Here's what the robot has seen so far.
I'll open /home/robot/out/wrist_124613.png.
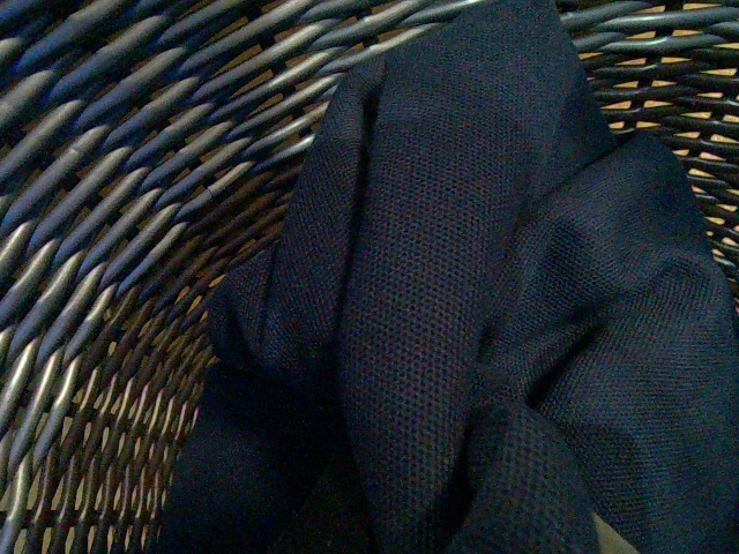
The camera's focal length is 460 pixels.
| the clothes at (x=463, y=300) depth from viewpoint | 2.7 inches. |
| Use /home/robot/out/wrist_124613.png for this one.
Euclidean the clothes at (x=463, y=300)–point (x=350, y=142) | 1.4 inches. |
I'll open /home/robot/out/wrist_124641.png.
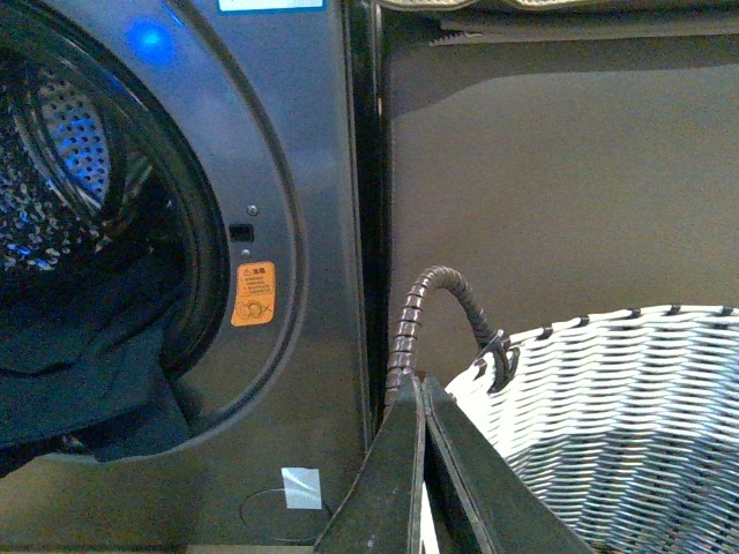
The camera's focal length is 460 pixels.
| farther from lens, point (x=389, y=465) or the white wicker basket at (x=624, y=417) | The white wicker basket at (x=624, y=417). |
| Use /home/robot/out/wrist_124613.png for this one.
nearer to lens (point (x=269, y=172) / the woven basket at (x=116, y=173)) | The woven basket at (x=116, y=173). |
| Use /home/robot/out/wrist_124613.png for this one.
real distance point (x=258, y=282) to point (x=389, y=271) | 1.2 inches. |
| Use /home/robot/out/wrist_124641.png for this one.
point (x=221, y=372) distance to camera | 16.9 inches. |
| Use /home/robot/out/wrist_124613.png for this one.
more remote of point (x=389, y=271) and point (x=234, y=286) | Point (x=234, y=286). |
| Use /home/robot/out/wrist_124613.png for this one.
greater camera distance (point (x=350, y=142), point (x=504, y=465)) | Point (x=350, y=142). |
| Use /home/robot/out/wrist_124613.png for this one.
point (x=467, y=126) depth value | 2.9 inches. |
